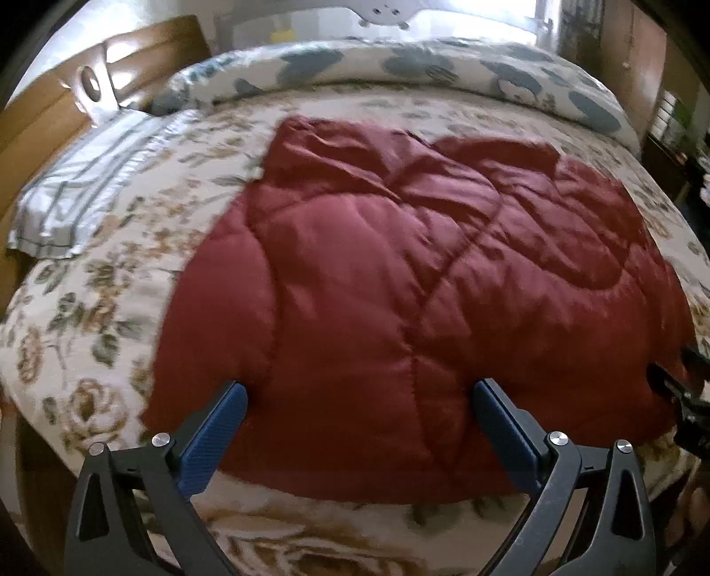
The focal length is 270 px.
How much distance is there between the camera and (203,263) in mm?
160

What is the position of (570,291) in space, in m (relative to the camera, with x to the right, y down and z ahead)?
(0.124, -0.004, 0.128)

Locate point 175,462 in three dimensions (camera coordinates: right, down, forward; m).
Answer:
(-0.053, 0.047, 0.056)

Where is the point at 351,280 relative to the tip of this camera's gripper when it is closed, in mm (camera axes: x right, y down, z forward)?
(-3, -44, 8)

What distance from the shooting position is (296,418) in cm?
11.6

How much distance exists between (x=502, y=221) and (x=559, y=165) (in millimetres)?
160

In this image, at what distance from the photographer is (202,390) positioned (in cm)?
12.4

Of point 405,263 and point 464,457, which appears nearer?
point 464,457

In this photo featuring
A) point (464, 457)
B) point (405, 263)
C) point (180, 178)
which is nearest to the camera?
point (464, 457)

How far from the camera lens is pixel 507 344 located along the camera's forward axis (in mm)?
117

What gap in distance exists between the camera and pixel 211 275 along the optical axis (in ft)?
0.501

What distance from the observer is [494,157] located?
223 millimetres

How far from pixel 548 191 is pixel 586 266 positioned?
0.086 m

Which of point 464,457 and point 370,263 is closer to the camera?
point 464,457

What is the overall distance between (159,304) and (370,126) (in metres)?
0.306

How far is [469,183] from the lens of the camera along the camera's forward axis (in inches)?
7.49

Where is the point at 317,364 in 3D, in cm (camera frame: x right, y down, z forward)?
(-1.9, 3.0, 12.2)

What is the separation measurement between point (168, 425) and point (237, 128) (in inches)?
27.40

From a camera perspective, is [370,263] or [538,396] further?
[370,263]

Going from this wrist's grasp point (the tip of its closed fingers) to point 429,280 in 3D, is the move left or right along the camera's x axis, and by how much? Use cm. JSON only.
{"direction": "right", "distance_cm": 3.6}

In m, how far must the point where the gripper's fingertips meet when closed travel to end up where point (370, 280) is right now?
0.045

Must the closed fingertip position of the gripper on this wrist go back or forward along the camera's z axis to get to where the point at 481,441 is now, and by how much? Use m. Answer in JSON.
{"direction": "back", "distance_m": 0.027}

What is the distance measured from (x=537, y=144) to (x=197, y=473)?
36.9 centimetres

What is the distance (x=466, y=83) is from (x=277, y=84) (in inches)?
25.40

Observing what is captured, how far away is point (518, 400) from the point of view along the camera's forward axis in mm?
108

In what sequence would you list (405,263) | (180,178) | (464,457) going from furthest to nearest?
1. (180,178)
2. (405,263)
3. (464,457)

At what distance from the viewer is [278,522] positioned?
0.480 feet
